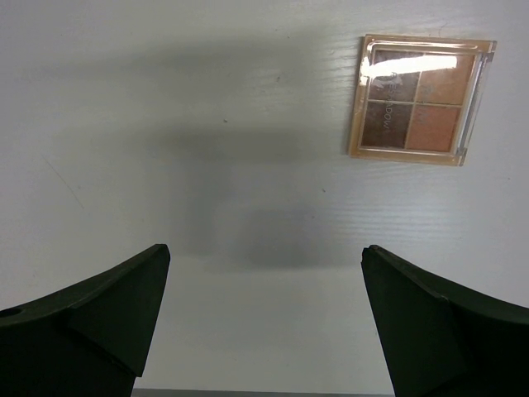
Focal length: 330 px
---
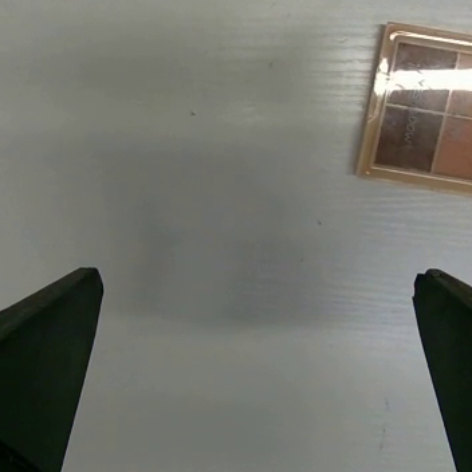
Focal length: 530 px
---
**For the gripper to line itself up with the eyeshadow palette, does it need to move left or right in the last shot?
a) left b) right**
b) right

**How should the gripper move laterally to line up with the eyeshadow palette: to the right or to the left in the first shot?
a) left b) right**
b) right

